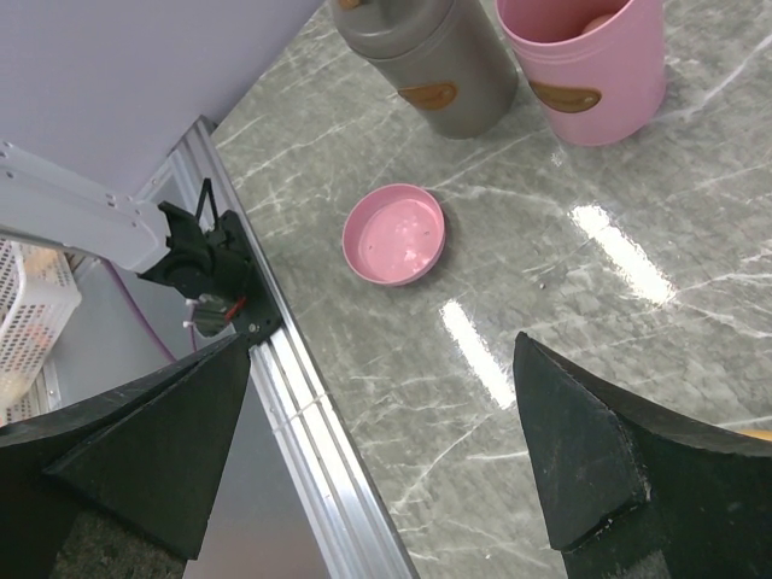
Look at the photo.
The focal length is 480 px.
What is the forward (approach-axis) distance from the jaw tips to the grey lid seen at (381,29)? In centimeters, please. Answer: approximately 31.3 cm
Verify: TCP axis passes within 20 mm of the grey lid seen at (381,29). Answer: no
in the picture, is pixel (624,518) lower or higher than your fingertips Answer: lower
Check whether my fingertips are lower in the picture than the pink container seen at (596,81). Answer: yes
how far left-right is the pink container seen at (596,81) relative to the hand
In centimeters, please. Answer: right: 14.8 cm
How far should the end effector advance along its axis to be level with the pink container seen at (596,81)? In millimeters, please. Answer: approximately 251 mm
